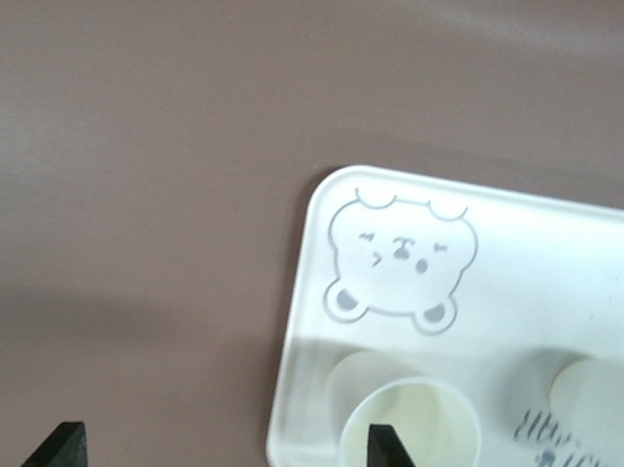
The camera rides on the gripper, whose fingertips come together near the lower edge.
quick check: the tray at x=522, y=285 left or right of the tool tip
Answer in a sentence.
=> In the photo, the tray at x=522, y=285 is found to the right of the gripper.
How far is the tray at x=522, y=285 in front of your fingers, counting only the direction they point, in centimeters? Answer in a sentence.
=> To be level with the tray at x=522, y=285, the gripper must still advance 17.0 centimeters.
